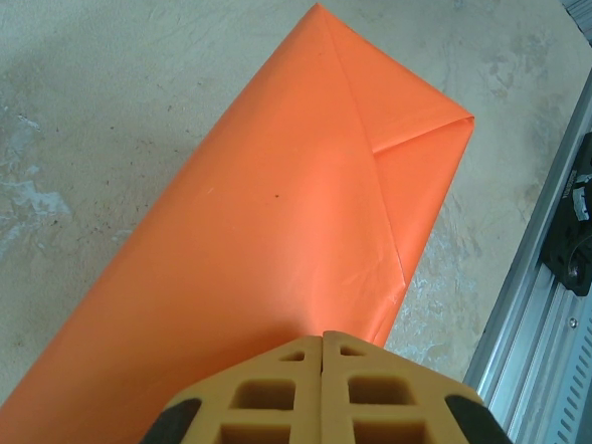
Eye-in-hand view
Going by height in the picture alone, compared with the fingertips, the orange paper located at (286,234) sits higher.
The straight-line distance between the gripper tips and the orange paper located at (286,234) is 3 cm.
